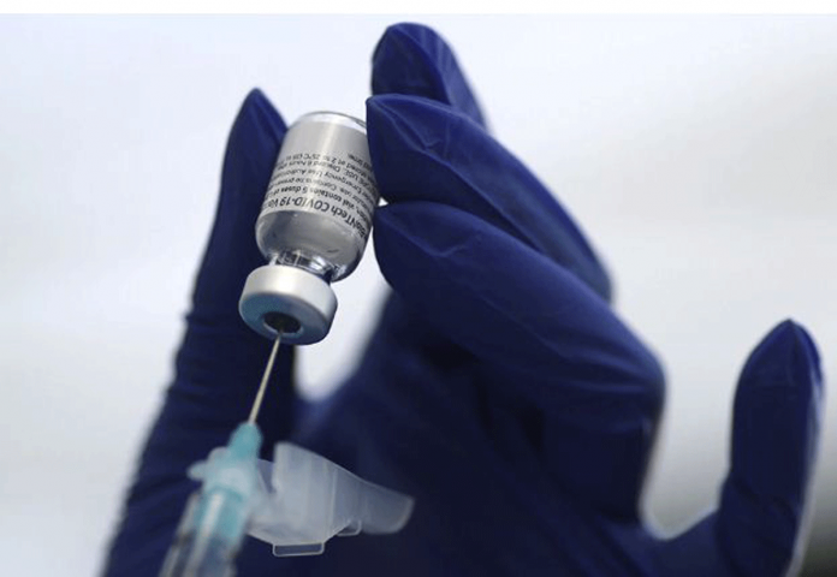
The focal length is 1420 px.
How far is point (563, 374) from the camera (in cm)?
21.5
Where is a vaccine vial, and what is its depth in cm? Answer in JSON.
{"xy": [310, 227], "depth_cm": 20.2}
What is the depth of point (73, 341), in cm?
27.2
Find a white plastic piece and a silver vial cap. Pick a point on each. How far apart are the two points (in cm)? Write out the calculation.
White plastic piece: pixel (320, 504), depth ≈ 19.6 cm
Silver vial cap: pixel (288, 304), depth ≈ 19.7 cm
Difference across the image ≈ 2.8 cm
Depth difference = 19.7 − 19.6 = 0.1 cm
Total distance = √(difference across the image² + depth difference²) = √(2.8² + 0.1²) = 2.8 cm
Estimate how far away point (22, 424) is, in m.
0.259
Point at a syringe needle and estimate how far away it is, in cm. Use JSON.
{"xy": [265, 380], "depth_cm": 19.6}
